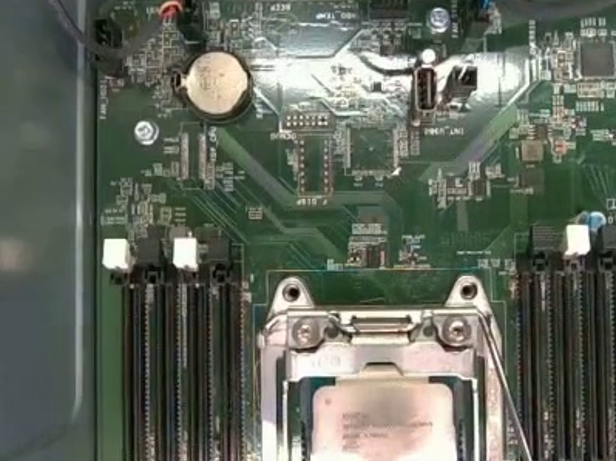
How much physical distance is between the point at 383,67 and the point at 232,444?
129mm

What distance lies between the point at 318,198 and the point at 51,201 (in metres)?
0.078

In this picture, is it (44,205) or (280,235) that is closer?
(44,205)

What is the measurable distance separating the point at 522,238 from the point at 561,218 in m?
0.014

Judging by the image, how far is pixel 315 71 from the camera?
0.657 feet

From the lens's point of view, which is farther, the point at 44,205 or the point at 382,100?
the point at 382,100

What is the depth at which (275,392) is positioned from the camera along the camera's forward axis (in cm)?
19.1

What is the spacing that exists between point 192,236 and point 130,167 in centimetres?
3.0

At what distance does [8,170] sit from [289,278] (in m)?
0.083

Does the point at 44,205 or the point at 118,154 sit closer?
the point at 44,205

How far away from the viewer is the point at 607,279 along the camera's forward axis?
7.16 inches

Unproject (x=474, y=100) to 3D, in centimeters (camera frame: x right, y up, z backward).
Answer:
(5.4, 4.2, -19.6)

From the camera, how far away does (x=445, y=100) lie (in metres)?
0.196

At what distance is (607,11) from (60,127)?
0.574ft

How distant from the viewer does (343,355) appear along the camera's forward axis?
185mm

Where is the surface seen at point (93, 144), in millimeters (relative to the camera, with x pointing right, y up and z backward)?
(-68, 28, -203)

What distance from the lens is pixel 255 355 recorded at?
0.634ft

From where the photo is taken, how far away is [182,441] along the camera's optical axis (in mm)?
192

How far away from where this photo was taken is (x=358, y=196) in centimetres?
19.6

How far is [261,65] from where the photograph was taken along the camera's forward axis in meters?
0.202

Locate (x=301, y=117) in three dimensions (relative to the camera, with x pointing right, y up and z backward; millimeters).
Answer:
(-2, 36, -199)
